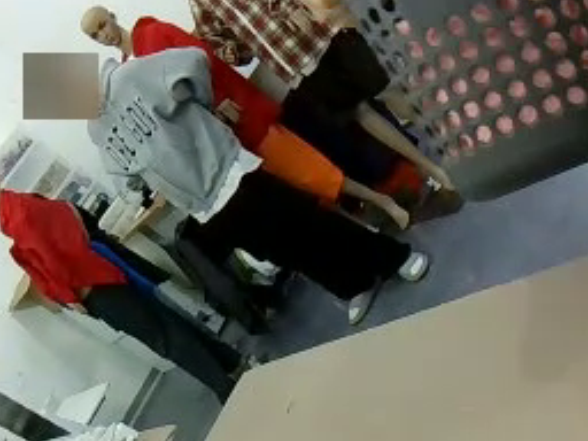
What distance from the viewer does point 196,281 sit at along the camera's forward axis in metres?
3.86

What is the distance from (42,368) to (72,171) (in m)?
1.10

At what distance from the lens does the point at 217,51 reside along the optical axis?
3.31m

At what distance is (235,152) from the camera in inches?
122.51

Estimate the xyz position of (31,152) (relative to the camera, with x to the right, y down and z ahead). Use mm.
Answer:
(-1421, -388, 4368)

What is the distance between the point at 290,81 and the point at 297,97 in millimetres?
110

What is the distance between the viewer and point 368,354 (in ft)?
3.29

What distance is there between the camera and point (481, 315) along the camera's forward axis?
0.83 metres

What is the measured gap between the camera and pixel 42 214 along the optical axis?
3.39 metres

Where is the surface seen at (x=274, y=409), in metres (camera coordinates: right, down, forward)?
(-0.026, 0.263, 1.136)

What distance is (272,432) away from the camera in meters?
1.09

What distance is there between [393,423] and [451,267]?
226.5 cm

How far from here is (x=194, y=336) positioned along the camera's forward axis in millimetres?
3794

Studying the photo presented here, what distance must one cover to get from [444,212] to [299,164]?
0.67 meters

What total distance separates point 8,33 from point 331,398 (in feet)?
12.98

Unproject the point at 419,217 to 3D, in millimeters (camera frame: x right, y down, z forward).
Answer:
(552, -20, 3647)

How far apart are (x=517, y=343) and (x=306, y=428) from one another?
0.35 meters

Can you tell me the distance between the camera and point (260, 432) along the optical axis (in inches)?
43.96
